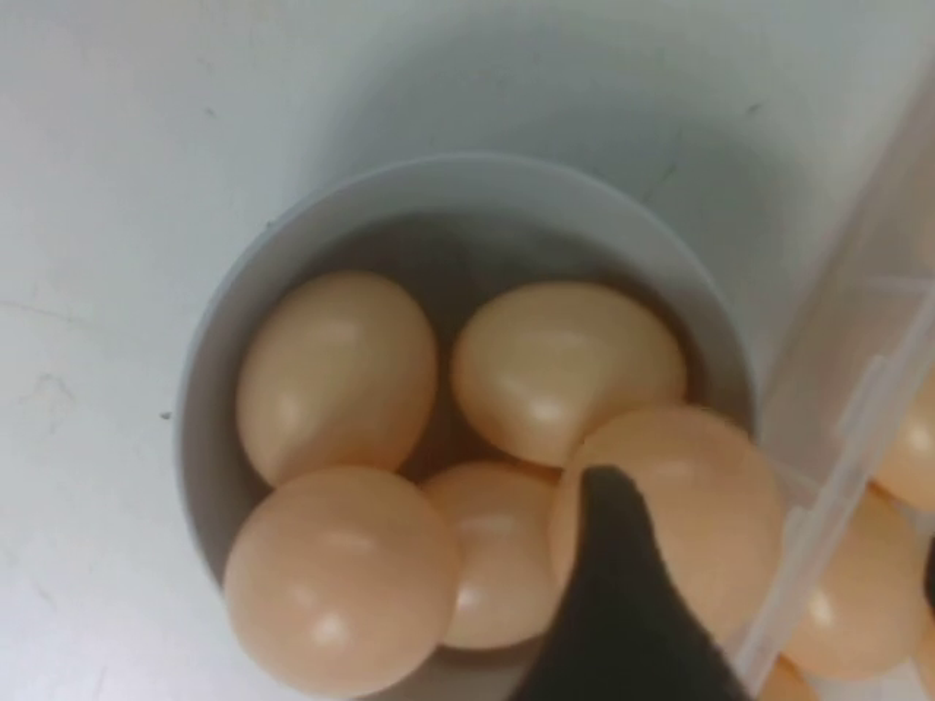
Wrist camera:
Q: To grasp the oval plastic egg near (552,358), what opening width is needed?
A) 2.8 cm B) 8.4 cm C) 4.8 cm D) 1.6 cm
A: C
